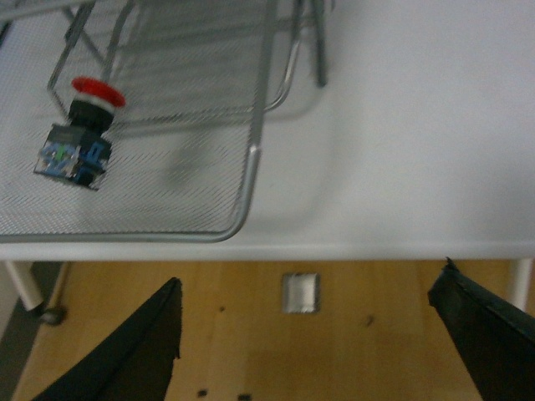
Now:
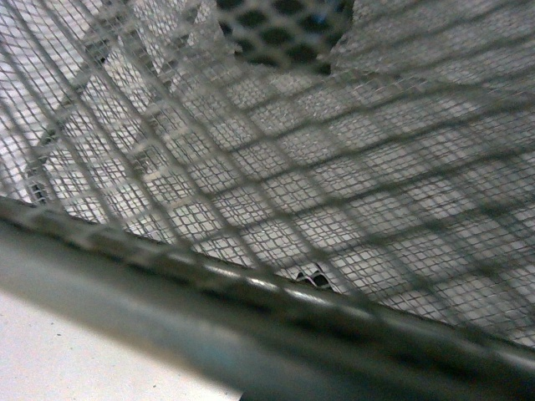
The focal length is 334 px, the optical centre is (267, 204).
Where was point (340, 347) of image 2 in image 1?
on the gripper
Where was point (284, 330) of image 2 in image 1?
on the gripper
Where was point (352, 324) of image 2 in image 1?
on the gripper
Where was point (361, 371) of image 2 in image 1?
on the gripper
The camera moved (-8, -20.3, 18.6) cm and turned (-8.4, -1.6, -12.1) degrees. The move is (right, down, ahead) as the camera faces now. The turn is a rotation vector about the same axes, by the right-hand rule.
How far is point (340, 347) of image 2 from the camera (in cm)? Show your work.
In image 1: it moves with the camera, so can't triangulate
Depth by eye: about 6.8 cm
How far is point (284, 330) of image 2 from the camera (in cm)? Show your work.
In image 1: it moves with the camera, so can't triangulate
Depth by eye: about 7.3 cm
